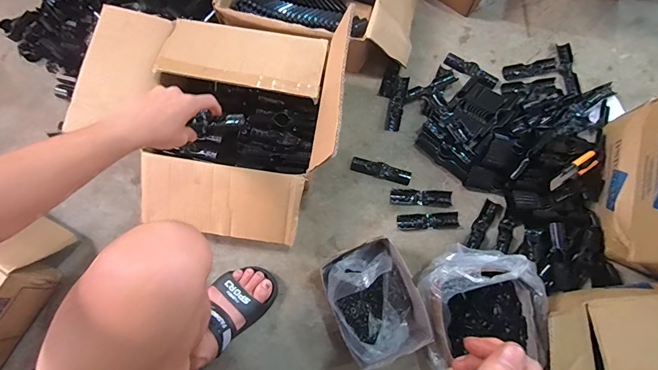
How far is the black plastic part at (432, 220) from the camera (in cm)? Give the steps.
Edge pixels: (396, 223), (458, 220)
Real size ≈ 13.1 cm
Size in the image = √((458 - 396)² + (223 - 220)²) = 62 px
Focal length ≈ 380 px
Depth = focal length × real size / size in the image = 380 × 13.1 / 62 = 80.3 cm
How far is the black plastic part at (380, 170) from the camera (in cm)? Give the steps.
Edge pixels: (350, 162), (411, 178)
Real size ≈ 13.5 cm
Size in the image = √((411 - 350)² + (178 - 162)²) = 63 px
Depth = focal length × real size / size in the image = 380 × 13.5 / 63 = 81.4 cm
